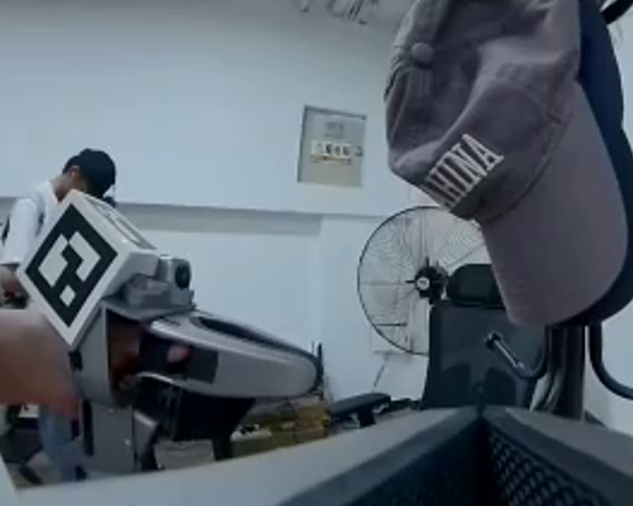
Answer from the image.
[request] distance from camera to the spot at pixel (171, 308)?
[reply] 26.4 cm.
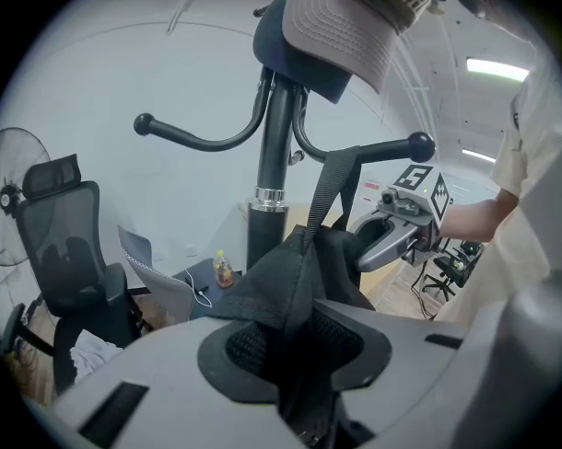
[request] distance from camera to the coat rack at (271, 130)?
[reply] 12.5 cm.
